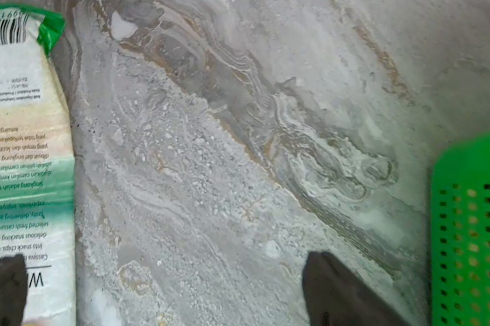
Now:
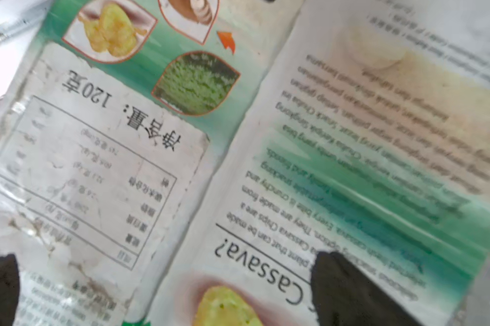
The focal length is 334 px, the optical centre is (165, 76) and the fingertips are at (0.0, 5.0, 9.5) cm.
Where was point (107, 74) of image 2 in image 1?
out of view
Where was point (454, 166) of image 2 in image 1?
[32, 150]
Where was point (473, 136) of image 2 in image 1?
[31, 129]
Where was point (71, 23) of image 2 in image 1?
out of view
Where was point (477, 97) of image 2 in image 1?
[21, 110]
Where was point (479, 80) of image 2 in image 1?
[17, 101]
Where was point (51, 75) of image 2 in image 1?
out of view
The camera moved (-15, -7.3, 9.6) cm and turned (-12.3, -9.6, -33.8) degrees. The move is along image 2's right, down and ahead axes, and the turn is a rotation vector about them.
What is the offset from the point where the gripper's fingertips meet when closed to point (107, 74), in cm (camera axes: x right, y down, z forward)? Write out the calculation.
Same point in image 1: out of view, so can't triangulate
Estimated depth ~ 12.3 cm
Right of the camera = (x - centre x) * depth / focal length = (107 - 165) * 12.3 / 334 = -2.1 cm
Down from the camera = (y - centre y) * depth / focal length = (74 - 76) * 12.3 / 334 = -0.1 cm
From the fingertips = (right, down, depth) - fingertips = (-2.1, -0.1, 12.3) - (0.0, 5.0, 9.5) = (-2.1, -5.1, 2.8) cm
Between the fingers? no
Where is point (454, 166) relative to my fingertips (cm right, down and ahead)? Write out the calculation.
Same point in image 1: (32, 150)
Lens distortion: small
Without the rotation = (32, 150) rotated by (12.3, 9.6, 33.8) degrees = (93, 13)
Parallax in x = 93 - 454 = -361 px
Pixels from centre = 93 - 165 = -72 px
Depth = (focal length * move right - pixels from centre * move ahead) / parallax = (334 * (-15) - (-72) * 9.6) / (-361) = (-5010 - (-691.2)) / (-361) = -4318.8 / (-361) = 12.0 cm
Right of the camera ~ 10.4 cm
Down from the camera ~ 3.0 cm
From the fingertips = (right, down, depth) - fingertips = (10.4, 3.0, 12.0) - (0.0, 5.0, 9.5) = (10.4, -2.0, 2.5) cm
Between the fingers? no
